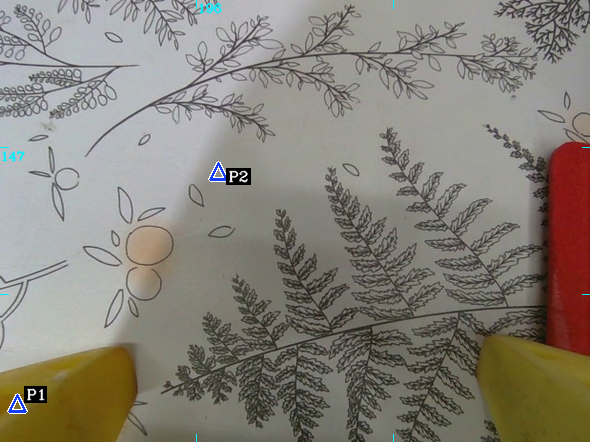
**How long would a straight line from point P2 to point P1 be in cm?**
6.7

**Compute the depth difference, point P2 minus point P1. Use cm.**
3.1

